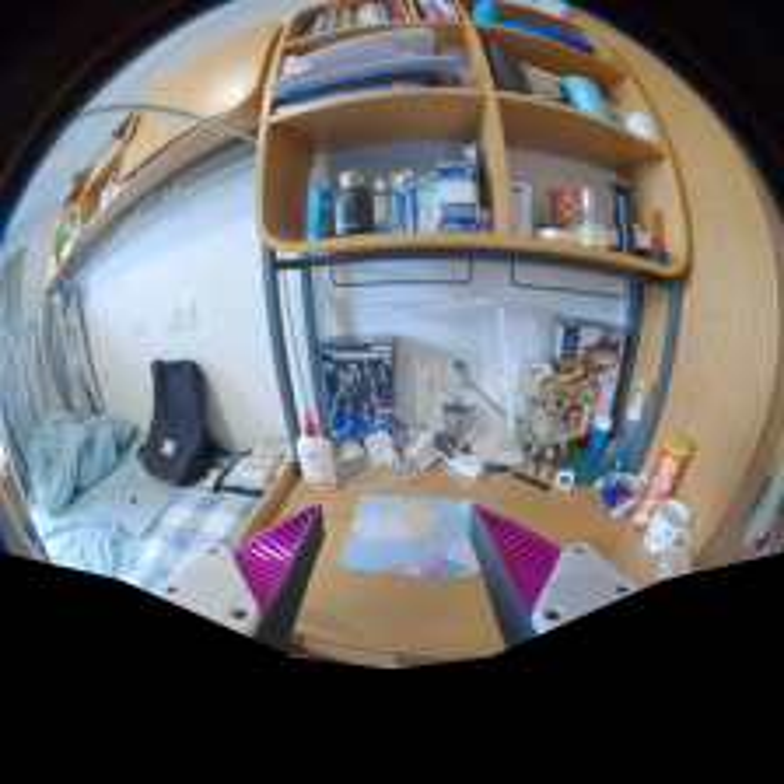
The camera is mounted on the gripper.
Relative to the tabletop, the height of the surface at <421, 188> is 634 mm.
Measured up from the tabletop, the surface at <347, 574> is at 0 mm.
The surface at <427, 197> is 614 mm above the tabletop.
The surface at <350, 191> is 634 mm above the tabletop.
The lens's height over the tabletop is 494 mm.
